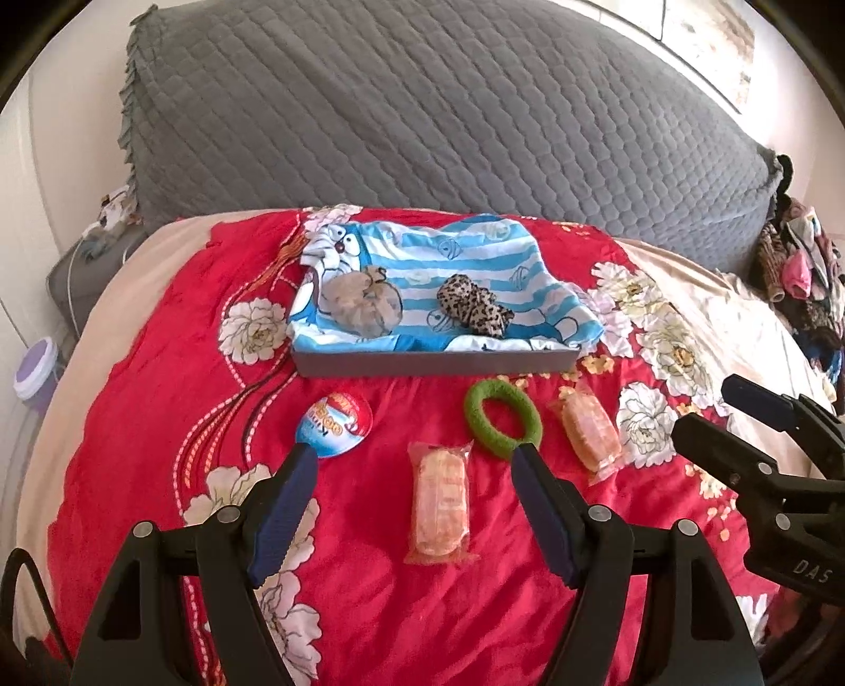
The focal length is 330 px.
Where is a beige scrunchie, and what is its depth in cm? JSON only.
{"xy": [362, 309], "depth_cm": 34.9}
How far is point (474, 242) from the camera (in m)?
0.438
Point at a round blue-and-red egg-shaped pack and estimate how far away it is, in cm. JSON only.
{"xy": [334, 426], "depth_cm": 25.4}
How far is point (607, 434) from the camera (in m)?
0.263
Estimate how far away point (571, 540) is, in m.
0.065
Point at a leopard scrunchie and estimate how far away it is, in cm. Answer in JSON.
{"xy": [474, 305], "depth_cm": 34.5}
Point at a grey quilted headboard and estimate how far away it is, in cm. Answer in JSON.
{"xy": [423, 122], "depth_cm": 51.4}
